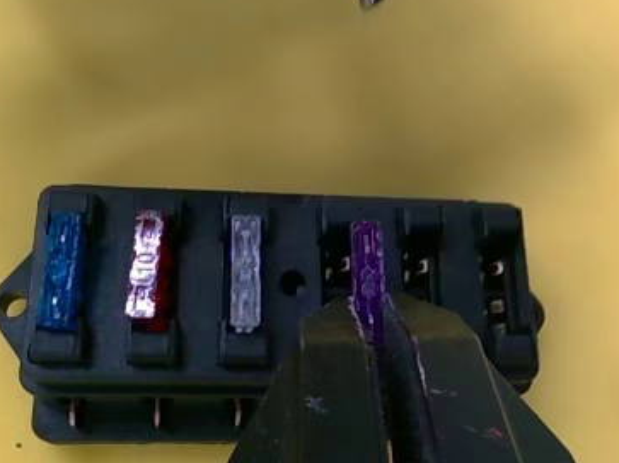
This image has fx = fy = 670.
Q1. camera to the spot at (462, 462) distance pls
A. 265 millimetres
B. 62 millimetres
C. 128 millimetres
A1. B

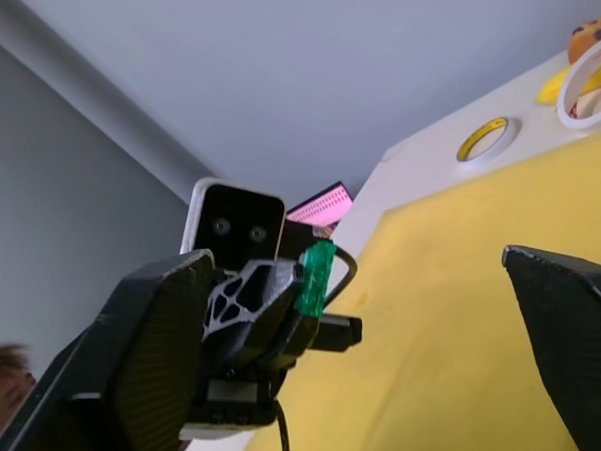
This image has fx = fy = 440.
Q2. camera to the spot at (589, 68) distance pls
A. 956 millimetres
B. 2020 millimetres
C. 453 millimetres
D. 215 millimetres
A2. C

